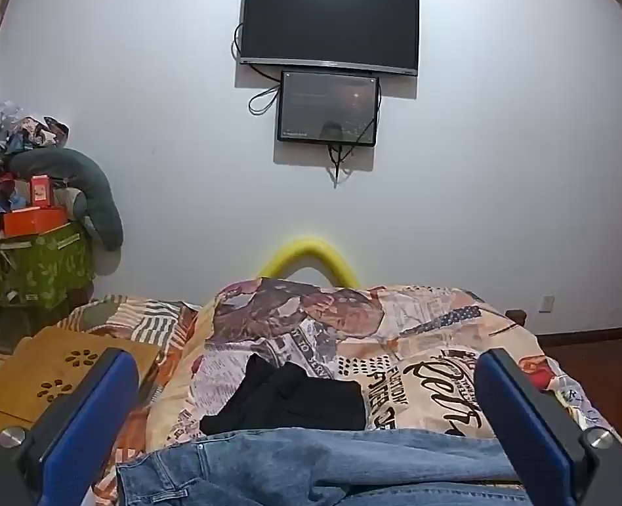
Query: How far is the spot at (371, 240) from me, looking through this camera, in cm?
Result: 174.2
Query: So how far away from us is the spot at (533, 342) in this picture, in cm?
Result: 79.2
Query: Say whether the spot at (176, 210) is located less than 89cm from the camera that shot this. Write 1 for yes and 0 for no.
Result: 0
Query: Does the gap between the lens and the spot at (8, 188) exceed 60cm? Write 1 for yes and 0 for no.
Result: 1
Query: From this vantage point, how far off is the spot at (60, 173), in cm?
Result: 140.0
